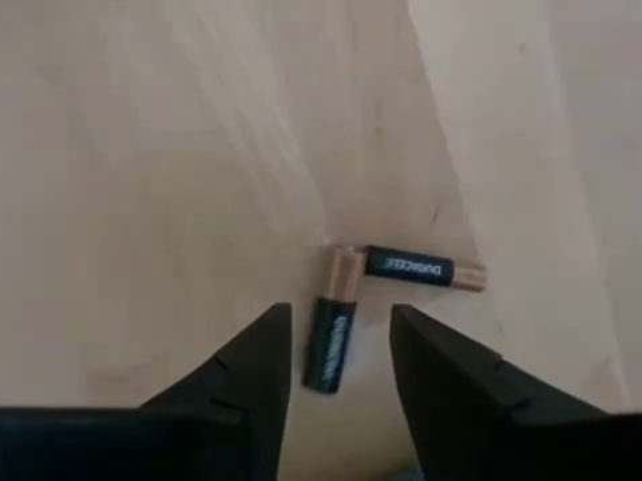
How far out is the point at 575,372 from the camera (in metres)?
0.173

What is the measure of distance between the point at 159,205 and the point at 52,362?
0.063m

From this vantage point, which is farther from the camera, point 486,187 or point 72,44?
point 486,187

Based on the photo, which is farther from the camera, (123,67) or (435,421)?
(123,67)

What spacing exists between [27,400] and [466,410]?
142 millimetres

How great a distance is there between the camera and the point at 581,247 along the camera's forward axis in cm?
16.6

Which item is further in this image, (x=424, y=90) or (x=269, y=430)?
(x=424, y=90)

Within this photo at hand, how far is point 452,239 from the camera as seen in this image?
0.513 feet

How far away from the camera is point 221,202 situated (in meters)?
0.140

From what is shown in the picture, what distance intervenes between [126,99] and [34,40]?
0.100 feet

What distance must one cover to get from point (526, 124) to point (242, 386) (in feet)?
0.458

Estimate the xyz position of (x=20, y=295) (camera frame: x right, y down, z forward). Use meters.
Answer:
(-0.096, 0.018, 0.133)

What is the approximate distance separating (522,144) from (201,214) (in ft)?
0.375

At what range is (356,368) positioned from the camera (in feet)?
0.514

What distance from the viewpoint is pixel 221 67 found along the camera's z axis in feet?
0.442

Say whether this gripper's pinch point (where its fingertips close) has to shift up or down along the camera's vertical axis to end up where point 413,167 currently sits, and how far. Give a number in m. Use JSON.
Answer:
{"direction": "up", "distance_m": 0.044}

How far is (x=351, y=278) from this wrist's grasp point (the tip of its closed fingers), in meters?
0.036

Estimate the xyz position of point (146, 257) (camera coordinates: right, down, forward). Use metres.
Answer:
(-0.057, 0.005, 0.139)

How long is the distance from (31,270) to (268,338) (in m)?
0.098

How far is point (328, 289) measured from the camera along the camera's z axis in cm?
14.5

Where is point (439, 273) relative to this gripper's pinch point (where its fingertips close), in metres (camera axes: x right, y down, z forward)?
(0.034, -0.008, 0.040)

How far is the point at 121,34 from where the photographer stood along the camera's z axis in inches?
5.06

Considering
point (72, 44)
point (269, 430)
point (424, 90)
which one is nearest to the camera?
point (269, 430)

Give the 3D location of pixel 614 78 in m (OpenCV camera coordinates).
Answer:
(0.105, -0.058, 0.159)

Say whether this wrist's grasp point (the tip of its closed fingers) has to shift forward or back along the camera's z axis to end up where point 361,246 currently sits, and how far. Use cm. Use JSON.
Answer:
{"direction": "forward", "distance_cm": 4.1}

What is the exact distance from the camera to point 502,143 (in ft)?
0.507

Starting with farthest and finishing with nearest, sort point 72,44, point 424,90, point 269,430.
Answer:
point 424,90 → point 72,44 → point 269,430
